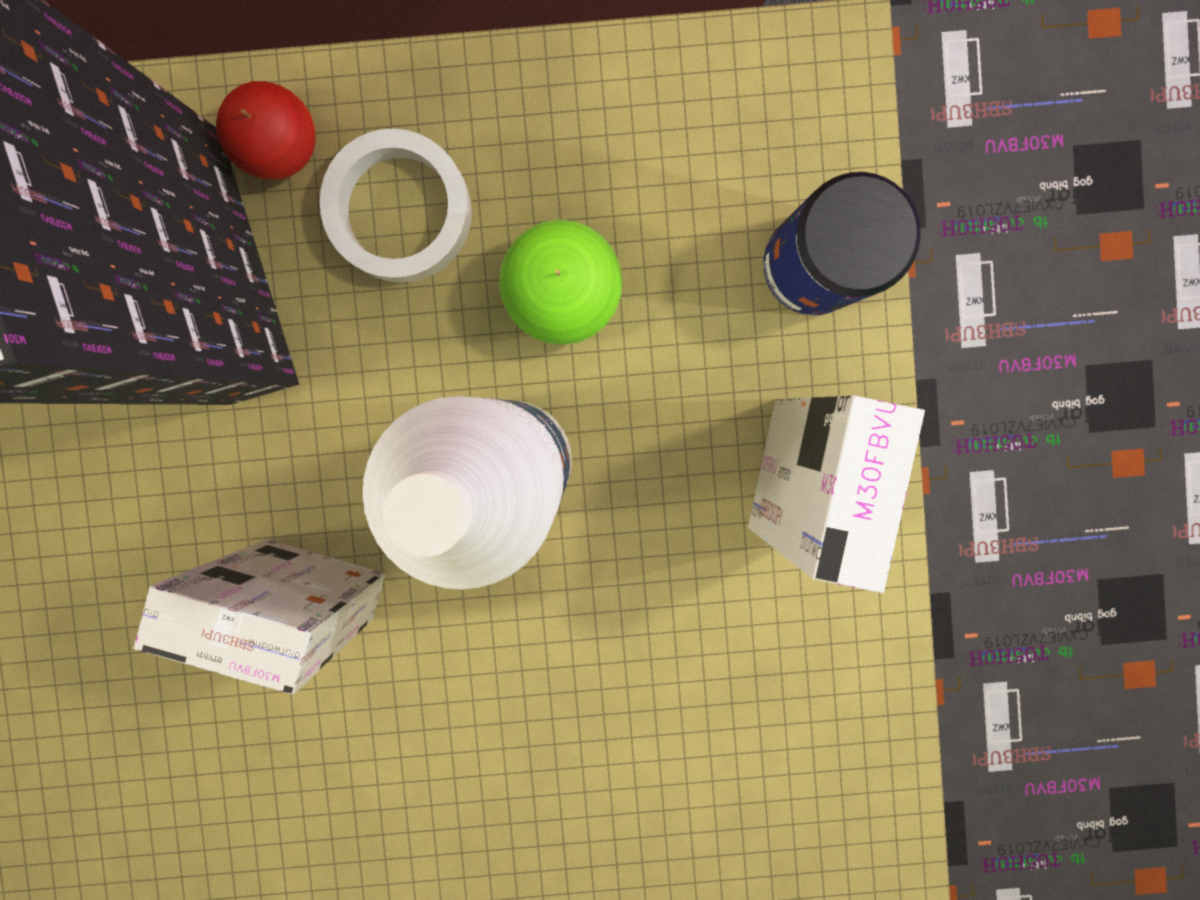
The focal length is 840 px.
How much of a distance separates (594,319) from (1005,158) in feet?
3.516

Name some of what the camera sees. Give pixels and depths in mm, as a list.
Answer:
- box [260, 614]: 459 mm

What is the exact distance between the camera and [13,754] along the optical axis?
62.3 cm

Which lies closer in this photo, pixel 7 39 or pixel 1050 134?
pixel 7 39

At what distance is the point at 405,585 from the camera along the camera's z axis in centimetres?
61.8

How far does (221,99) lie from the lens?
0.599 metres

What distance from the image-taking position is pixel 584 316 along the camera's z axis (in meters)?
0.543

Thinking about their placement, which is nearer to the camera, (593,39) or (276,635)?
(276,635)

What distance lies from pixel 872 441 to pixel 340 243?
380mm

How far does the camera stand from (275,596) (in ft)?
1.626

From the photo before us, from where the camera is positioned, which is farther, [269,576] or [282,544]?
[282,544]

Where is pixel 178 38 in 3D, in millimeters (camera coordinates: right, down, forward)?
(-491, -479, 978)

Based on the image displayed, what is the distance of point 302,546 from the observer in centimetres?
61.6

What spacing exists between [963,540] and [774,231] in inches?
36.70

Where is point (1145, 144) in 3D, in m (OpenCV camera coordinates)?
(0.859, -0.481, 1.322)

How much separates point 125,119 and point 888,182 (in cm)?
43.1

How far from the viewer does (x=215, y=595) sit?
18.43 inches

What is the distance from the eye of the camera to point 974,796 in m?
1.374
